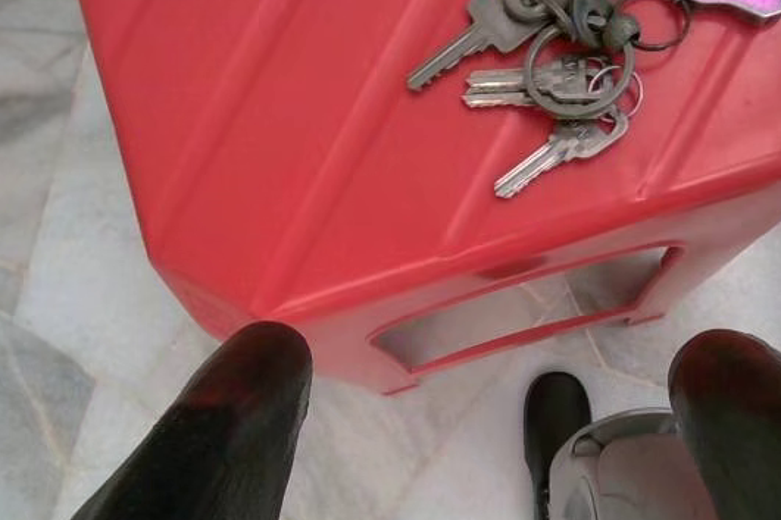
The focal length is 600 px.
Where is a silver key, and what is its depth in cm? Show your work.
Location: (494, 30)
Edges: (411, 87), (506, 13)
Size in the image = √((506 − 411)² + (87 − 13)²) = 120 px
Physical size ≈ 4.0 cm
Depth = focal length × physical size / size in the image = 600 × 4.0 / 120 = 20.0 cm
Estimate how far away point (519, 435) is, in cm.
63.1
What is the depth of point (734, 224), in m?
0.252
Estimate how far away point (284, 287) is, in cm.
22.1
